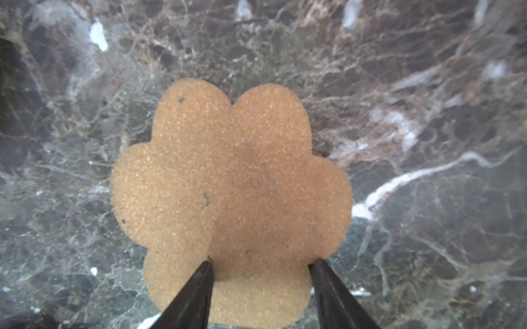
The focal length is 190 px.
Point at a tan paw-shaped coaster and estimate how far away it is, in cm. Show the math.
Position in the image: (228, 185)
Edge pixels: (110, 186), (350, 217)
Size in the image = sqrt((350 - 110)^2 + (217 - 186)^2) = 242 px
Actual size ≈ 11.9 cm
Distance = focal length * actual size / size in the image = 190 * 11.9 / 242 = 9.3 cm
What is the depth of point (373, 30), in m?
0.080
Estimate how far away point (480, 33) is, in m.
0.078
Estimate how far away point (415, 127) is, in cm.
8.6
